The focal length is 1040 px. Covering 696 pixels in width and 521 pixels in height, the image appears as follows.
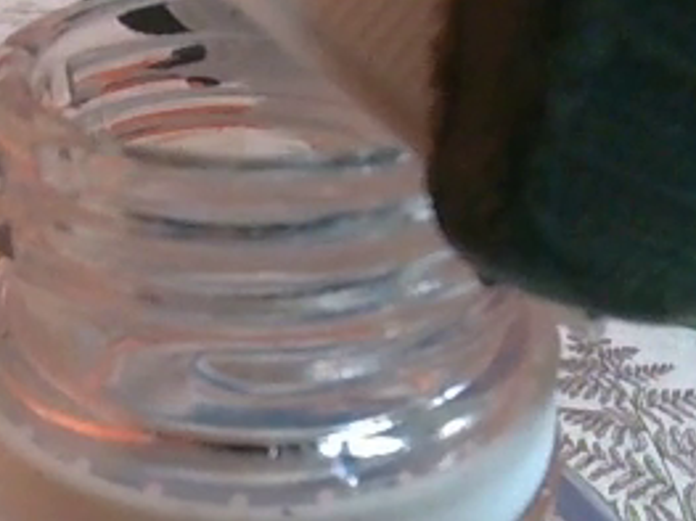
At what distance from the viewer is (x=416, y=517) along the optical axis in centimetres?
7.8

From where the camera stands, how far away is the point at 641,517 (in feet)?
0.851

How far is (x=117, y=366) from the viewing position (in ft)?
0.254

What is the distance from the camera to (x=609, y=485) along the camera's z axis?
0.268 m

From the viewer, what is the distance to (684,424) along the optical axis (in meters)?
0.295

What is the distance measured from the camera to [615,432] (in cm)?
29.0

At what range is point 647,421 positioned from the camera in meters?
0.295

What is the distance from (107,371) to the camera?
77 mm
